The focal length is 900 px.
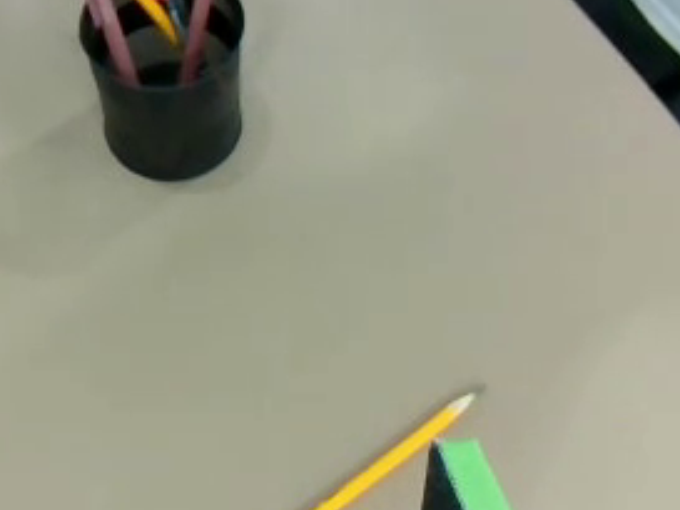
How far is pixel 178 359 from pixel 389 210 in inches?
5.76

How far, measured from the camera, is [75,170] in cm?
50.4

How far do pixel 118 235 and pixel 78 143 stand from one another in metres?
0.065

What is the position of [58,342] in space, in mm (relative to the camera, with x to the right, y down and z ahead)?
(-149, 47, 464)

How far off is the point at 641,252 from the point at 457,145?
12.8cm

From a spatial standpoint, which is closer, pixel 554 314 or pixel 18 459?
pixel 18 459

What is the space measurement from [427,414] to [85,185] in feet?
0.752

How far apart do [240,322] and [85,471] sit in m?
0.113

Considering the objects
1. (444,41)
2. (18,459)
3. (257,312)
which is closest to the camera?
(18,459)

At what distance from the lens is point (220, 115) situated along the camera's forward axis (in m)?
0.474

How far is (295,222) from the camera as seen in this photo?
50.6 centimetres

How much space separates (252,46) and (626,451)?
325 millimetres

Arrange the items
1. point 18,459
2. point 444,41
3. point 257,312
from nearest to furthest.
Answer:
point 18,459 → point 257,312 → point 444,41

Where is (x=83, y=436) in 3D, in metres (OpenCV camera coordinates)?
(-0.130, 0.095, 0.447)

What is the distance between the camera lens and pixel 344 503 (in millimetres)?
444

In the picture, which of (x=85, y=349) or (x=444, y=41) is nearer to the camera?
(x=85, y=349)

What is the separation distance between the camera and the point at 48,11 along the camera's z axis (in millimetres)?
546

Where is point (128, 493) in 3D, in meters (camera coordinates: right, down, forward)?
(-0.104, 0.122, 0.439)

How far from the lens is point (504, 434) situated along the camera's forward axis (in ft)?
1.553

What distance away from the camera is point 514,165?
0.536m

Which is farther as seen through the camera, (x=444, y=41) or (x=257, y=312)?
(x=444, y=41)

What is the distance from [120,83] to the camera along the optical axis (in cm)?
42.7

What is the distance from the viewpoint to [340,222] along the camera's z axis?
509mm
